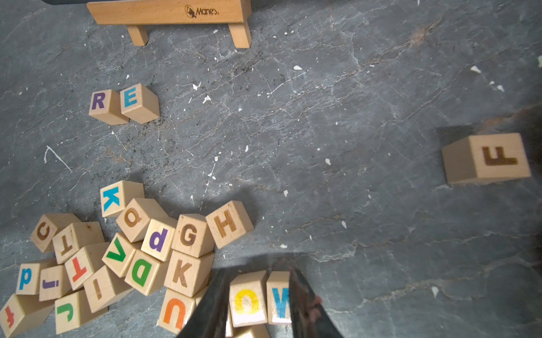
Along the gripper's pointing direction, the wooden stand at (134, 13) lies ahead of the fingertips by 19.5 cm.
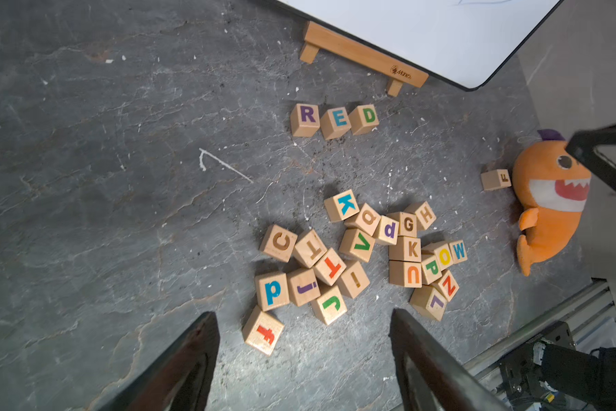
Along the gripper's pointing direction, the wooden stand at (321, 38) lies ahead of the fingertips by 28.2 cm.
